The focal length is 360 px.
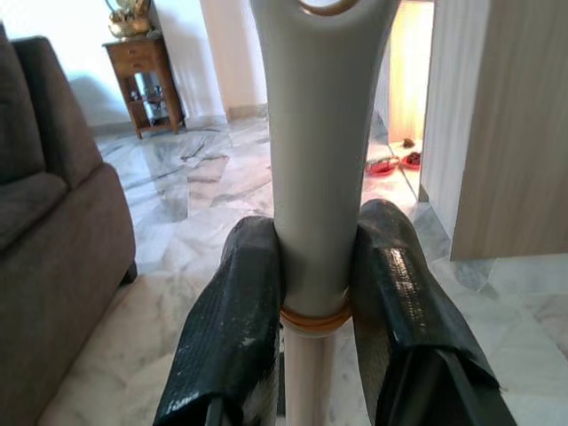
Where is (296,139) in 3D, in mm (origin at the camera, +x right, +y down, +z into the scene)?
(2, -14, 69)

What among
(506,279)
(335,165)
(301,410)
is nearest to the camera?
(335,165)

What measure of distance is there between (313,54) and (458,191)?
1161mm

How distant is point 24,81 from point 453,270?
52.84 inches

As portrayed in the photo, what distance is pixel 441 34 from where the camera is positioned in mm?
1165

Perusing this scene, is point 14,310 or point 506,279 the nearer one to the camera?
point 14,310

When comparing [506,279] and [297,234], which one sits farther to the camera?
[506,279]

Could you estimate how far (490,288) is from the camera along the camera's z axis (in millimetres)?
1100

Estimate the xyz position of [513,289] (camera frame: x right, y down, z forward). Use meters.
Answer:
(0.677, 0.228, 1.084)

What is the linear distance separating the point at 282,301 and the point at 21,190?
39.79 inches

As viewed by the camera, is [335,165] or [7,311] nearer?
[335,165]

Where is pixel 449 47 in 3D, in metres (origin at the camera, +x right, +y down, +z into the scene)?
(0.494, -0.511, 1.102)

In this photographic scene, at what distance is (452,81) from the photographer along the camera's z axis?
3.623 feet

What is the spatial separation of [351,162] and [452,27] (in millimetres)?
1230

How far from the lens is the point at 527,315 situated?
3.280ft

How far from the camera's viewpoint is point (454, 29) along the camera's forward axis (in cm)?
105.5

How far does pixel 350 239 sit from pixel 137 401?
1.06 m

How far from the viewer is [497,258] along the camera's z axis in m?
1.21

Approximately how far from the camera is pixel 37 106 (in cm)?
92.2

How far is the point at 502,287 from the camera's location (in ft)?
3.61

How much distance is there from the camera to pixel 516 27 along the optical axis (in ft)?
2.73

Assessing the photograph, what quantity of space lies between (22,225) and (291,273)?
0.97 metres

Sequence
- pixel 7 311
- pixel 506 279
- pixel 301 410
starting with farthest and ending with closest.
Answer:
1. pixel 506 279
2. pixel 7 311
3. pixel 301 410
